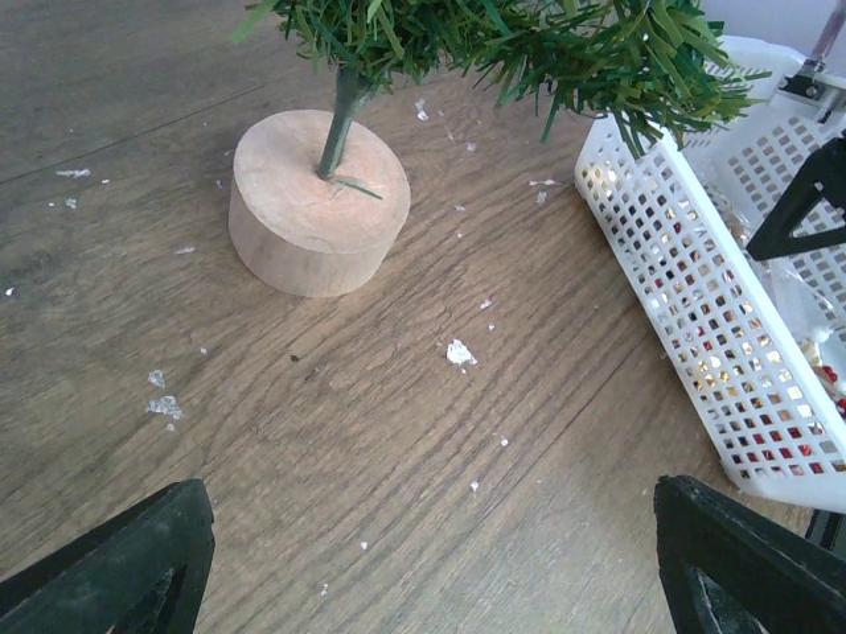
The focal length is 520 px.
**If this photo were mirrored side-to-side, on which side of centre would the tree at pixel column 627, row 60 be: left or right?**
Left

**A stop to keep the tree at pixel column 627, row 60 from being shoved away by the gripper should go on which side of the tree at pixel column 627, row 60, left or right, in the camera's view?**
Right

